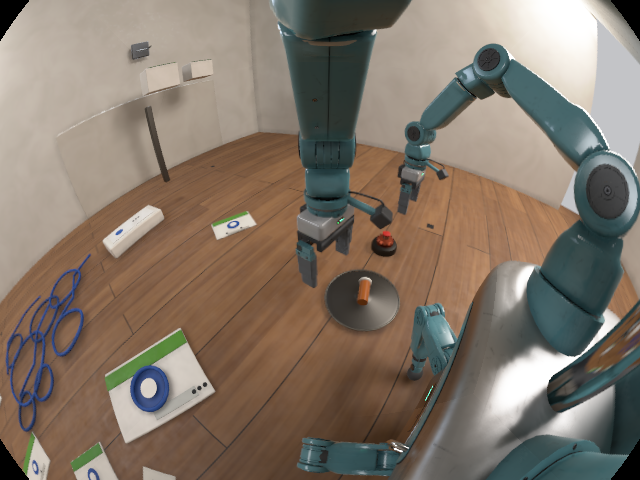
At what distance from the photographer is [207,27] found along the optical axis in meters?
1.50

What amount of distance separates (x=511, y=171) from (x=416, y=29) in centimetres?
155.0

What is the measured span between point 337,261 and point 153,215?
113.1cm

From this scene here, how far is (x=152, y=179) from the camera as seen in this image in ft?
5.94

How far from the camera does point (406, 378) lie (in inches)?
21.38

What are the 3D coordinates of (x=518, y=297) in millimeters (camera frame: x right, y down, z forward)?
(268, 78, 217)

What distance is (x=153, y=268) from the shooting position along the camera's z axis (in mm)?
886

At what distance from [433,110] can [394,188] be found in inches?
40.52

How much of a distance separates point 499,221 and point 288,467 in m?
1.63

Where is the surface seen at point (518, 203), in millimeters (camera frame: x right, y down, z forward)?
(1650, -303, 1362)

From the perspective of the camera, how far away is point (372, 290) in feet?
2.58

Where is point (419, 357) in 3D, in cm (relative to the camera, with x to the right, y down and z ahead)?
(25.6, 30.3, 49.3)

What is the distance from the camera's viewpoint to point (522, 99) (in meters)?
0.21

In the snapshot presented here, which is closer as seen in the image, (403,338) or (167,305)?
(403,338)

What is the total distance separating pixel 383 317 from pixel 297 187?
1.02 m

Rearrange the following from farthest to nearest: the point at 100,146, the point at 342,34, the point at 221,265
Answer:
the point at 100,146, the point at 221,265, the point at 342,34

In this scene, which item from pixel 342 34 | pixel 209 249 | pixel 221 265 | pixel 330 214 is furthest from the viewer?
pixel 209 249

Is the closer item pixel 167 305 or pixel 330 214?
pixel 330 214

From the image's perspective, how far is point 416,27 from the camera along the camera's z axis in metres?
1.23

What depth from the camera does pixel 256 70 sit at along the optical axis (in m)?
2.30

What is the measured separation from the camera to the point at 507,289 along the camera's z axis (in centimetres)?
23.4

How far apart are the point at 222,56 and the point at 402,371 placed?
10.434 feet

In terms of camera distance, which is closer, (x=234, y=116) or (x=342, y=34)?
(x=342, y=34)
